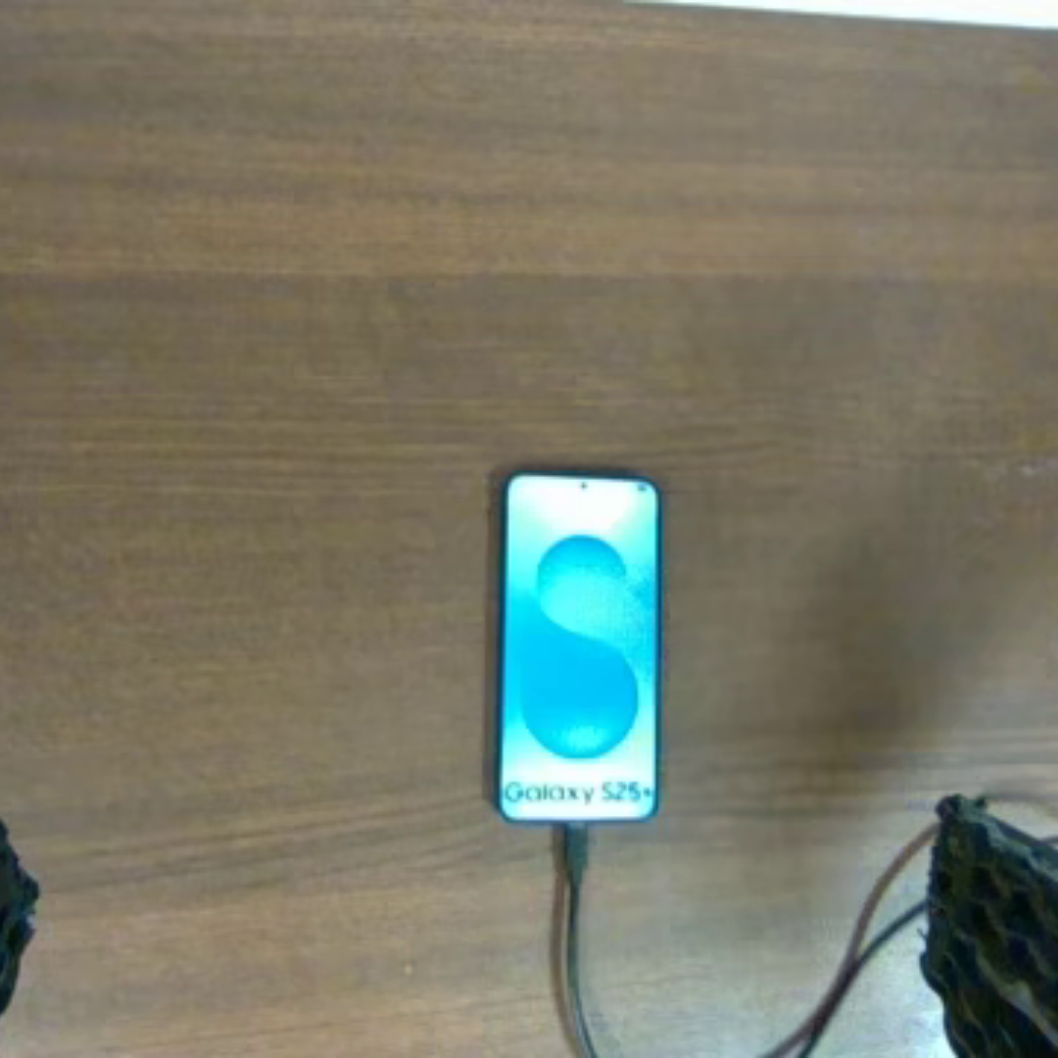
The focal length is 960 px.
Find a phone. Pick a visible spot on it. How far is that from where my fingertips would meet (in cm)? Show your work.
Where the fingertips would meet: at (474, 868), depth ≈ 9.5 cm
Phone: at (577, 686), depth ≈ 43.9 cm
Ahead = object depth - fingertip depth = 43.9 - 9.5 = 34.4 cm
Right of the fingertips ≈ 4.4 cm
Down from the fingertips ≈ 3.8 cm
Total distance = √(ahead² + right² + down²) = √(34.4² + 4.4² + 3.8²) = 34.9 cm
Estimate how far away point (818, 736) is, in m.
0.47
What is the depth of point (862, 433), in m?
0.49
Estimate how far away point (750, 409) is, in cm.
47.9
